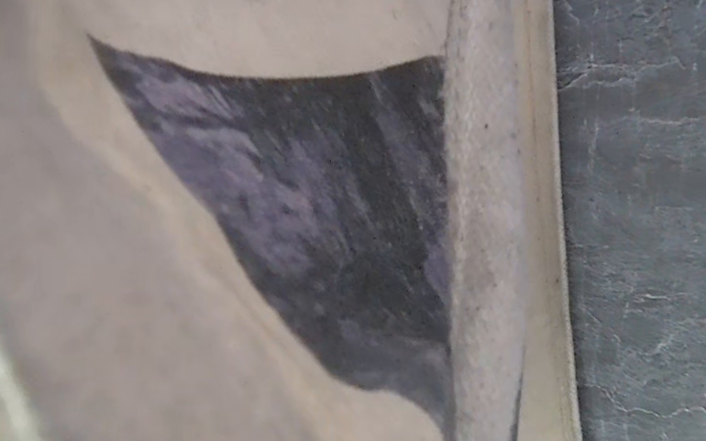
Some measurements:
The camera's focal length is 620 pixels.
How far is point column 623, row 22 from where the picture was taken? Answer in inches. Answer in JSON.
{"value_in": 10}
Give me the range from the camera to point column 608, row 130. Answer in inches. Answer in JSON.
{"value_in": 10}
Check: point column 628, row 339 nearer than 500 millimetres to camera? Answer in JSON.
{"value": true}
